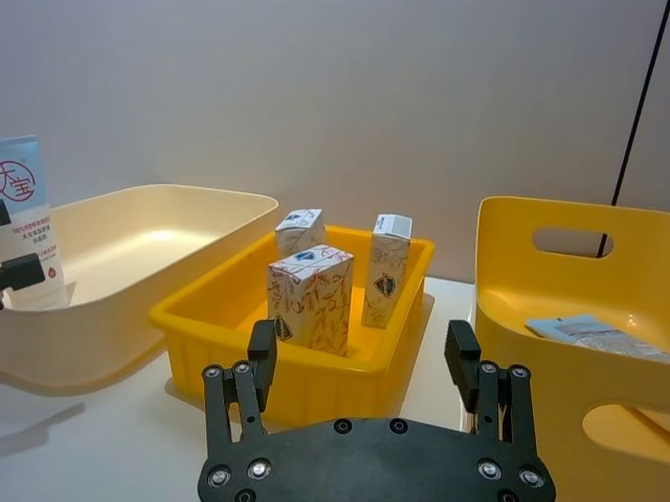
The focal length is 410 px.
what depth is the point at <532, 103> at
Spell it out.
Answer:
Four hundred twenty-four millimetres.
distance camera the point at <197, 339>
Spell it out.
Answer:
Two hundred seventy-seven millimetres.
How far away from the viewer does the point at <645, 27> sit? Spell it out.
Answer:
Three hundred seventy-three millimetres.
